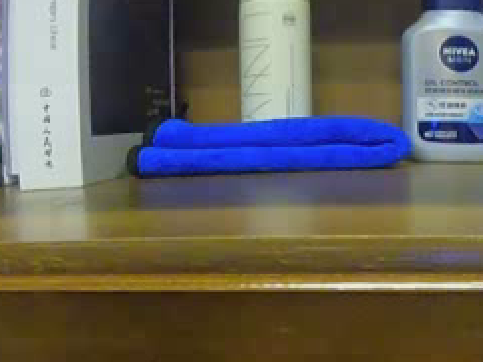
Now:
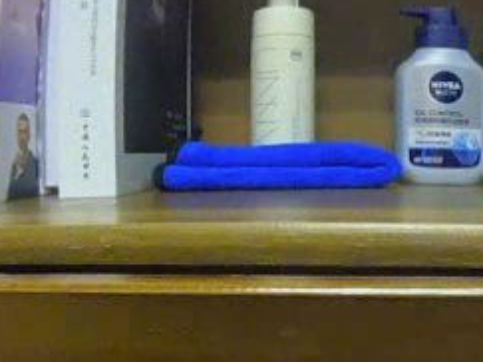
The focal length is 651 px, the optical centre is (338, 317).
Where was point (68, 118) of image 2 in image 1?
[28, 99]
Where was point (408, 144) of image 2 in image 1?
[418, 117]
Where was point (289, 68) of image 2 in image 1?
[281, 34]
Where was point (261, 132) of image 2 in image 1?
[252, 105]
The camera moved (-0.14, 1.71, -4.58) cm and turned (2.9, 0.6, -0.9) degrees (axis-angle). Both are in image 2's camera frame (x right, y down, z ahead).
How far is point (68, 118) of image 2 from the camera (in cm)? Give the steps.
Same point in image 1: (28, 99)
Lens distortion: too large to triangulate
Depth ≈ 31.4 cm
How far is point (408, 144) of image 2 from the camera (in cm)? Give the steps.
Same point in image 1: (418, 117)
Lens distortion: too large to triangulate
Depth ≈ 40.8 cm
